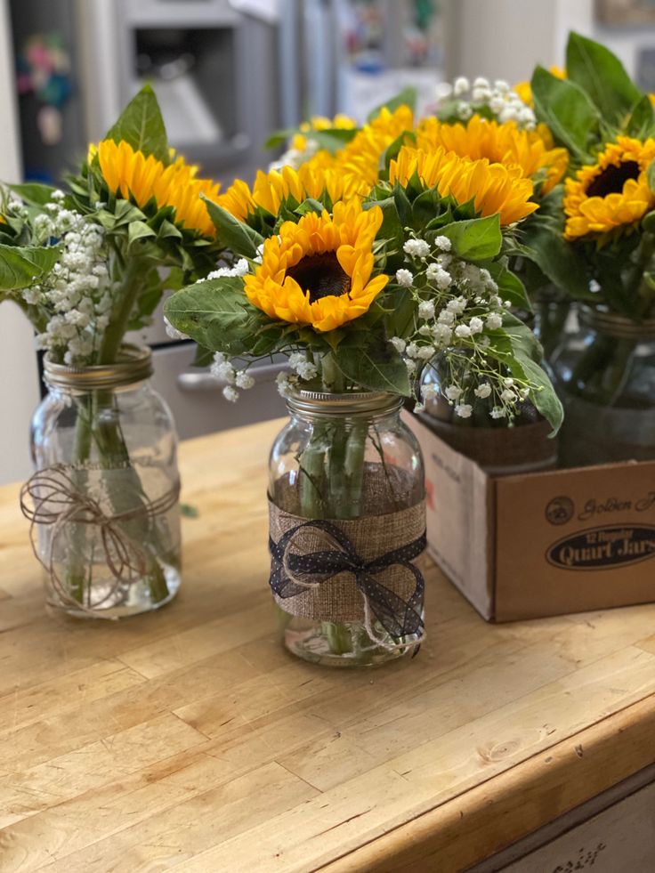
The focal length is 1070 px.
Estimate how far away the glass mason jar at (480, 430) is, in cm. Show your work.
Edges: (425, 401), (557, 458)
Physical size ~ 13.1 cm
Apparent size = sqrt((557 - 425)**2 + (458 - 401)**2) = 144 px
Distance = focal length * physical size / apparent size = 1070 * 13.1 / 144 = 97.3 cm
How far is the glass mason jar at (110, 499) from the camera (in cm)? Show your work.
Edges: (122, 350), (120, 618)
Physical size ~ 23.0 cm
Apparent size = sqrt((122 - 120)**2 + (618 - 350)**2) = 268 px
Distance = focal length * physical size / apparent size = 1070 * 23.0 / 268 = 91.8 cm
